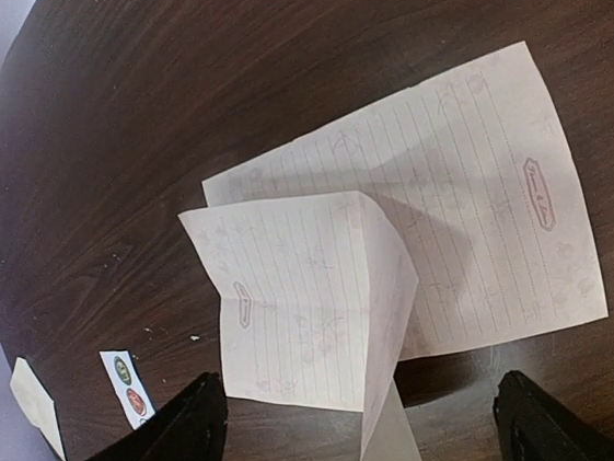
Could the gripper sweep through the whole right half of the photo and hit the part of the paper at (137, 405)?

No

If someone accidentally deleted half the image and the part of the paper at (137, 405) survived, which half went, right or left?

Right

